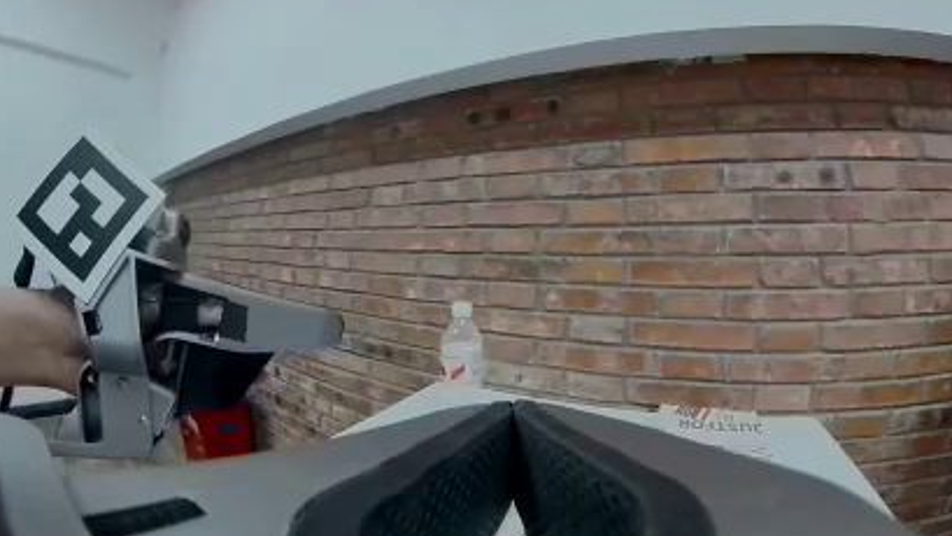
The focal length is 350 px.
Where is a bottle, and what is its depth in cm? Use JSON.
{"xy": [459, 343], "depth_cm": 55.0}
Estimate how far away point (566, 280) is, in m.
0.707
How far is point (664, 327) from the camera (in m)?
0.627
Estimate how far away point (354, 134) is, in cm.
97.3
